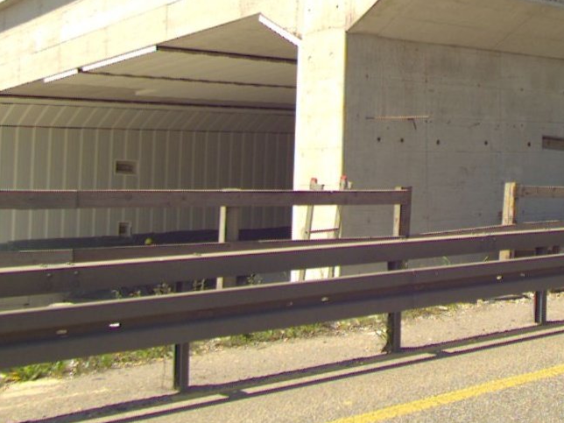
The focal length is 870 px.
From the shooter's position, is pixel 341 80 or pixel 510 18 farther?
pixel 510 18

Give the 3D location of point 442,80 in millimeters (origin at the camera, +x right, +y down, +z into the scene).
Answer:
(2446, -1922, 13036)

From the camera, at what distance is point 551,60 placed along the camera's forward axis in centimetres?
1458

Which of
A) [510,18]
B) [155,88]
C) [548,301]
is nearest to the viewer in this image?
[548,301]

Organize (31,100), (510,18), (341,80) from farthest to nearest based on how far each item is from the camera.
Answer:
(31,100) > (510,18) > (341,80)

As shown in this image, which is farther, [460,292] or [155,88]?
[155,88]

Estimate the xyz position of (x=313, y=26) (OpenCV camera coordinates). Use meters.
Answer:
(0.46, -2.57, 12.48)

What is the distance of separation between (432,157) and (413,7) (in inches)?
89.9

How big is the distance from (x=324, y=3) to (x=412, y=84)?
175cm

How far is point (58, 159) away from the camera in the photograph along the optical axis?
27.1 m

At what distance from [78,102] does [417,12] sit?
15.6 metres

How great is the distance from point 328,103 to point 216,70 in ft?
24.8

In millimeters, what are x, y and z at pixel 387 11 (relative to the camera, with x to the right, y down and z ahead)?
(1454, -2642, 11756)

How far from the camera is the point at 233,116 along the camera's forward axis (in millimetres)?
29805

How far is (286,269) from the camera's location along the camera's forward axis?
6.41m

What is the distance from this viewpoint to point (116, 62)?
17939 mm

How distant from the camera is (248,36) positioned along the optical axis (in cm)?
1565

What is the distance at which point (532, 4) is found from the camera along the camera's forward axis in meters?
12.7

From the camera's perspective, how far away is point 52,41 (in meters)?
20.3

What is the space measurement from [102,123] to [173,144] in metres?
2.66

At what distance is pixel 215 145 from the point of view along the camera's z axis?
99.9 feet

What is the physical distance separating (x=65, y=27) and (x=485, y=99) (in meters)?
10.4

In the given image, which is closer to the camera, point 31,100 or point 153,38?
point 153,38
